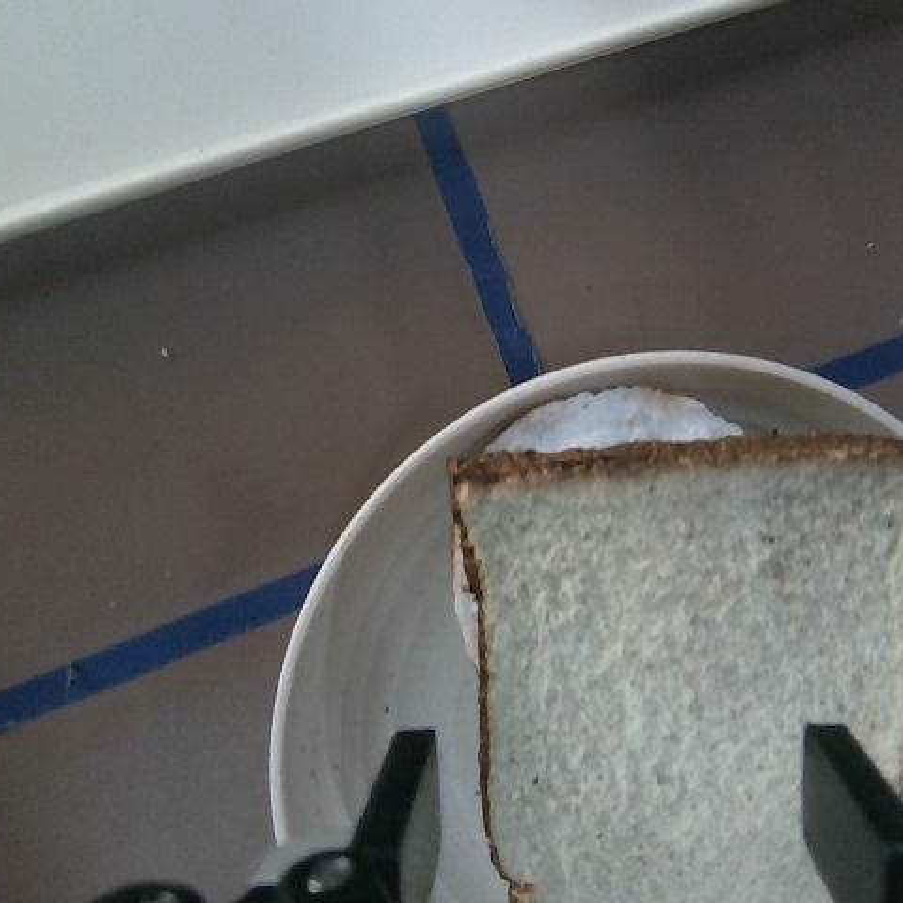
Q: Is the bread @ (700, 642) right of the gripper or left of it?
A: Right
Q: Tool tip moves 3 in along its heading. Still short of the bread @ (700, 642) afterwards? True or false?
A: False
